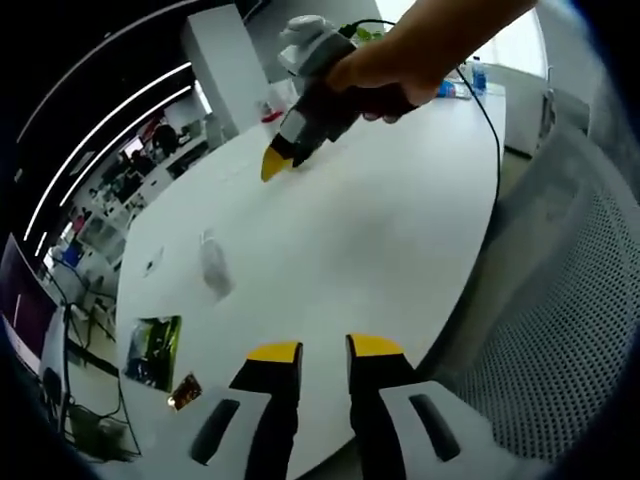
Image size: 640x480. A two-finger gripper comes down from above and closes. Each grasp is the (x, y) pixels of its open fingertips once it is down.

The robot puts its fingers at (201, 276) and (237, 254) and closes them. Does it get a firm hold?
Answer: Yes

